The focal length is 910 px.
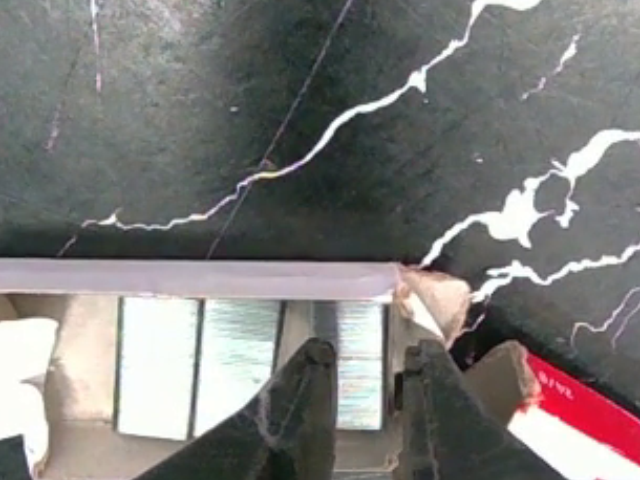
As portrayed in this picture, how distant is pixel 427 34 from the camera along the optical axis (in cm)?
13.2

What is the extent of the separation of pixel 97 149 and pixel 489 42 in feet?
0.20

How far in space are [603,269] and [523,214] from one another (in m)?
0.02

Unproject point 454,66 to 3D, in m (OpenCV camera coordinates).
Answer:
(0.020, -0.026, 0.134)

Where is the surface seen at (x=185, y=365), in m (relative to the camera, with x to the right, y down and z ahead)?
(-0.022, 0.022, 0.159)

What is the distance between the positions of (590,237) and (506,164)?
21mm

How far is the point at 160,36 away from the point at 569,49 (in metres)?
0.06

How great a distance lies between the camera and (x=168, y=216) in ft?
0.49

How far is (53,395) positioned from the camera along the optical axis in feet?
0.54

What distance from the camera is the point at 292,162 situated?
0.14 meters

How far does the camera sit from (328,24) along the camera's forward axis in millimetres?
132

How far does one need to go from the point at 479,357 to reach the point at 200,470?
0.08 metres

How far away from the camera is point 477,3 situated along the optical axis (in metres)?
0.13

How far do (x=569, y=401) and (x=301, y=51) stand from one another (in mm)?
73

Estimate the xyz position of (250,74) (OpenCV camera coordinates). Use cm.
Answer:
(-1.0, -2.4, 13.6)

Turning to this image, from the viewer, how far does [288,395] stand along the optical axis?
4.73 inches

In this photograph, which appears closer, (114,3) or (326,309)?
(114,3)

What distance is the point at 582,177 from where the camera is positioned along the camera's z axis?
5.63 inches

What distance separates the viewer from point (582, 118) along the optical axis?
138mm
